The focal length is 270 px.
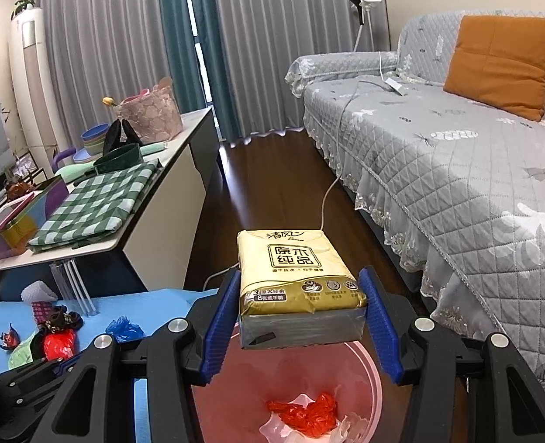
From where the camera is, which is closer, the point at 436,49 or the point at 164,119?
the point at 164,119

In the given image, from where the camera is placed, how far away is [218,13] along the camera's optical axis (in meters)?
1.537

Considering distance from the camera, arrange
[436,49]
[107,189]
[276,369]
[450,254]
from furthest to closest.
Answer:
1. [436,49]
2. [107,189]
3. [276,369]
4. [450,254]

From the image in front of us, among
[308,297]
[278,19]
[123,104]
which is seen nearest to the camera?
[308,297]

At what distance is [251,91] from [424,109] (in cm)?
158.7

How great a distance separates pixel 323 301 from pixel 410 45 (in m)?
1.740

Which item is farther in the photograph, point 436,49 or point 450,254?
point 436,49

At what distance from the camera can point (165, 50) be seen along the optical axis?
1655mm

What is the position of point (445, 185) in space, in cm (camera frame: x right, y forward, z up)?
(27.3, 35.9, 5.5)

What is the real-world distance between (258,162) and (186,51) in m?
1.082

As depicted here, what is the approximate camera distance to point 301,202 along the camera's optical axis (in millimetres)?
1144

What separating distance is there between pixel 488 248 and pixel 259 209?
95.4cm

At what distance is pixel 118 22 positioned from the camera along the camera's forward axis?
1.442 metres

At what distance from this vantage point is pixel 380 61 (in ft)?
4.431

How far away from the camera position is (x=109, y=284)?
386 mm

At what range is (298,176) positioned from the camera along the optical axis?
135.8 cm

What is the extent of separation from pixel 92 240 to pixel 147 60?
196.9cm

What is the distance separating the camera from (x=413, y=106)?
2.264 ft

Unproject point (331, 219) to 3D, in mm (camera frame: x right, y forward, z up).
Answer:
(220, 992, 9)

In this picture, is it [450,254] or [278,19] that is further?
[278,19]

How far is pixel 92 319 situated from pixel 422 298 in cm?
68.2

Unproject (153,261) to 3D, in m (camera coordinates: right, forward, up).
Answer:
(-0.228, 0.475, -0.076)

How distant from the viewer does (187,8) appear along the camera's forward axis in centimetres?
148.2
